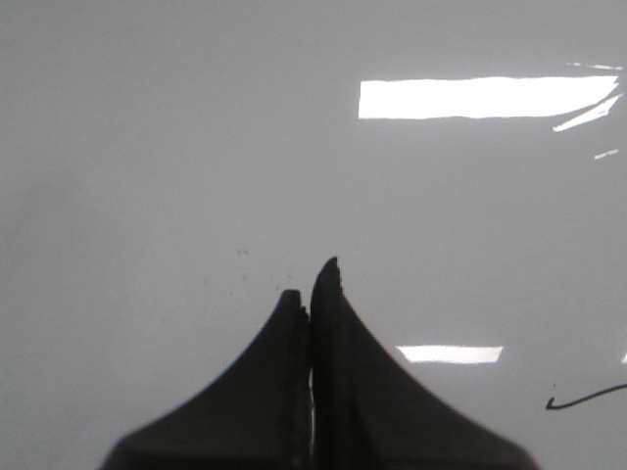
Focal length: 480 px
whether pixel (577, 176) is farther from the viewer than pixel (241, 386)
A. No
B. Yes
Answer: B. Yes
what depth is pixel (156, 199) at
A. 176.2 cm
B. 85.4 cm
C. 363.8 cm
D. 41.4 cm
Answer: D. 41.4 cm
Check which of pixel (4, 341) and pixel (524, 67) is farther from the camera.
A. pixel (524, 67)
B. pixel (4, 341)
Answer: A. pixel (524, 67)
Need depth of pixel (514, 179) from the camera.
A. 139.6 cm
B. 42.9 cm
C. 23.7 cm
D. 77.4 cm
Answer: B. 42.9 cm
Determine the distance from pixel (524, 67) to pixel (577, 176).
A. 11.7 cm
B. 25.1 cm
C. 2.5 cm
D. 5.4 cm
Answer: A. 11.7 cm
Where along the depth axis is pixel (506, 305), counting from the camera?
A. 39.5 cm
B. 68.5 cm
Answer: A. 39.5 cm
